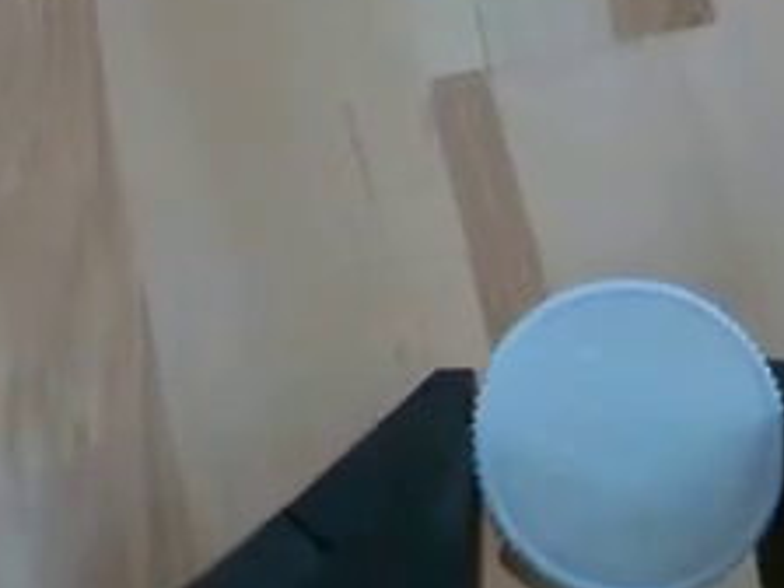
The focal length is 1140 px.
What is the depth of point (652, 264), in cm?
16.3
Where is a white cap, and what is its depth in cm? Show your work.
Location: (624, 407)
Edges: (474, 444), (782, 444)
Size in pixels = 782 − 474 = 308 px
Actual size ≈ 2.5 cm
Depth = focal length × actual size ÷ size in pixels = 1140 × 2.5 ÷ 308 = 9.3 cm
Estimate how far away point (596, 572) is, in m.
0.090
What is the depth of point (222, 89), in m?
0.162
